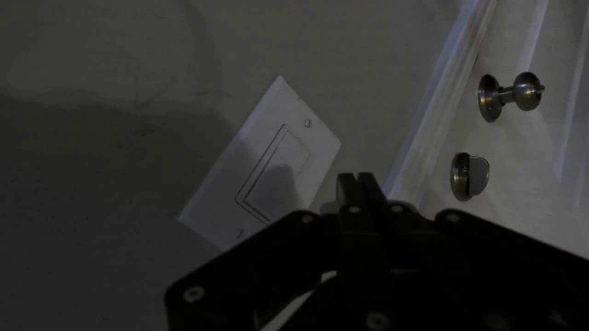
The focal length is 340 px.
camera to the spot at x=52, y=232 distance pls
167 millimeters
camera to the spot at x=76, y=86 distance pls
175 millimeters
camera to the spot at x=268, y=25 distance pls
247 millimeters
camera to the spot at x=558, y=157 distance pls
701 millimeters
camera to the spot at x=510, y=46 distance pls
544 millimeters
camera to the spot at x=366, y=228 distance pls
111 millimeters
